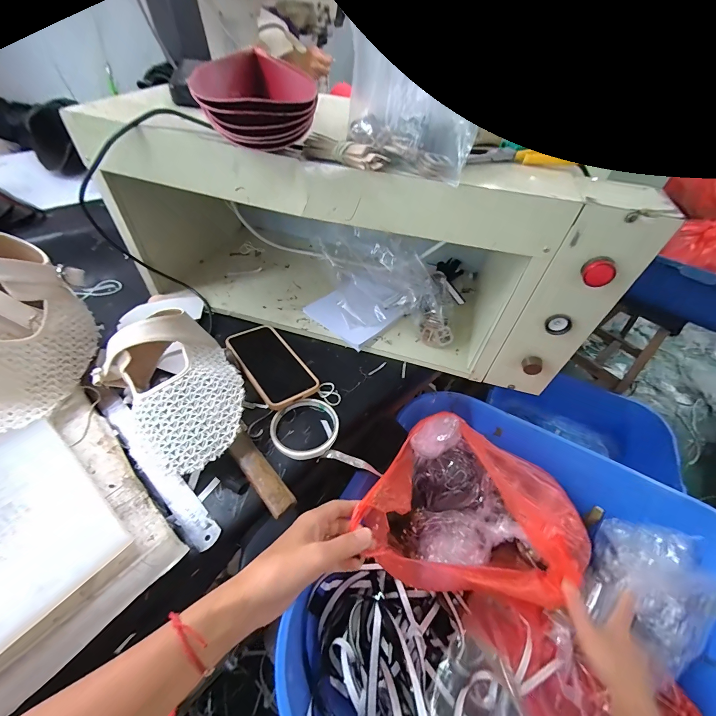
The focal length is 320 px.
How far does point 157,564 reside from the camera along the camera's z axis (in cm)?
29.9

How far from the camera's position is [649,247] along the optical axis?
1.008 ft

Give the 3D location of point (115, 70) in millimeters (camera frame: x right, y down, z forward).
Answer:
(-1111, -1317, 1473)

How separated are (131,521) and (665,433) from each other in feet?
4.87

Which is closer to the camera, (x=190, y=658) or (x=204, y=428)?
(x=190, y=658)

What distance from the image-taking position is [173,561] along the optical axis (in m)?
0.30

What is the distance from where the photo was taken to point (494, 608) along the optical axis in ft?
1.50

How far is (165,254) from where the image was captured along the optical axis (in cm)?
56.5

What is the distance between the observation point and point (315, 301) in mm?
575

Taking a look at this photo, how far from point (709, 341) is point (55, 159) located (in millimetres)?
2733

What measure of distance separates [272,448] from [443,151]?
15.27 inches

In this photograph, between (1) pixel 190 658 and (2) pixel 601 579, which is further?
(2) pixel 601 579

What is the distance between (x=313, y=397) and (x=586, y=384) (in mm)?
1380

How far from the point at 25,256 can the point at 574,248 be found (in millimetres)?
608

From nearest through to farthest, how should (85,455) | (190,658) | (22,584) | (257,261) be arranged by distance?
(190,658)
(22,584)
(85,455)
(257,261)

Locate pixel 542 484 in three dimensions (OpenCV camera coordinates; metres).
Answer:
(0.292, 0.200, 0.509)

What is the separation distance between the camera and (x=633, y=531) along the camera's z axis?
50.0 centimetres

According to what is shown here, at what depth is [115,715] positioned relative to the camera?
0.652ft

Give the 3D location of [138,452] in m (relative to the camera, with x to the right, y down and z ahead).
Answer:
(-0.242, 0.104, 0.354)

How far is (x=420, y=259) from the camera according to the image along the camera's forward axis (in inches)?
20.90

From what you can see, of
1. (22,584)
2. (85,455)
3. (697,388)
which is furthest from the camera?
(697,388)

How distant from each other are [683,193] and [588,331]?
111.5 cm

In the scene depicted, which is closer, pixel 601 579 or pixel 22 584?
pixel 22 584
